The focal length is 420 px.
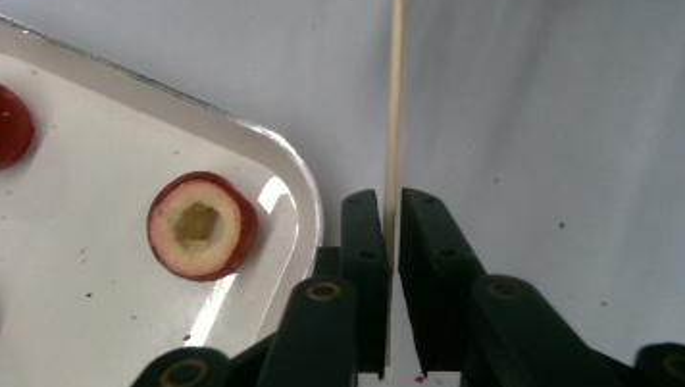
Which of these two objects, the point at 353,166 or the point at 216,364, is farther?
the point at 353,166

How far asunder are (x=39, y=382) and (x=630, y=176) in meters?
0.20

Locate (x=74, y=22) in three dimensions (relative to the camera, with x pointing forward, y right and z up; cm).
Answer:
(14.5, -9.3, 5.9)

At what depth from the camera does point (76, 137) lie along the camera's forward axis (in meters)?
0.14

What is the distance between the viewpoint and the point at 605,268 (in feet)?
0.43

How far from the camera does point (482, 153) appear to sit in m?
0.14

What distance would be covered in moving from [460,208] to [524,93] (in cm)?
4.4

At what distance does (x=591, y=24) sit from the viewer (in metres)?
0.14

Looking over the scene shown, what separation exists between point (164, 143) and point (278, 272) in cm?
5.6

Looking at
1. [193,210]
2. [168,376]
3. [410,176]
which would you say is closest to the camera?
[168,376]

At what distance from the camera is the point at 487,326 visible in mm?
60

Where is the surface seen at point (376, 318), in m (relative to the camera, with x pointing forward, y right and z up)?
(0.073, 0.006, -0.022)

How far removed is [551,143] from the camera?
0.14m

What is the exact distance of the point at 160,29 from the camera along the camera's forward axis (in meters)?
0.14

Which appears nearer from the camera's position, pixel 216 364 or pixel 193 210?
pixel 216 364

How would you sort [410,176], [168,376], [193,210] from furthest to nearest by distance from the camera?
[410,176], [193,210], [168,376]

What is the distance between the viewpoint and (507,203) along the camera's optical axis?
0.443ft

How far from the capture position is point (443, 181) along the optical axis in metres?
0.14

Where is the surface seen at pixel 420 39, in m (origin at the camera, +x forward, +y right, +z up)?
(0.141, 0.026, 0.052)

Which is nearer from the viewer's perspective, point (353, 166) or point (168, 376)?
point (168, 376)

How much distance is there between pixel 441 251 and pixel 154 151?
4.03 inches

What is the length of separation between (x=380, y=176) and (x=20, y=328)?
12.4 centimetres
